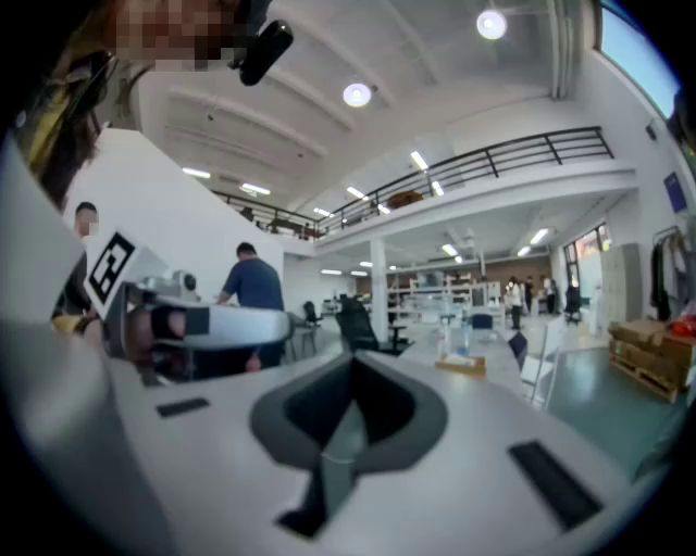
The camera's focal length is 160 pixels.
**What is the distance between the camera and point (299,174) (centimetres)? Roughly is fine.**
627

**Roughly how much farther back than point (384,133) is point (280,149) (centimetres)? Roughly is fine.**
118

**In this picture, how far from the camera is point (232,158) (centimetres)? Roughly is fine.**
466

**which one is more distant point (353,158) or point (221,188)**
point (221,188)

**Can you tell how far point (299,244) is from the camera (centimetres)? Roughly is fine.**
505

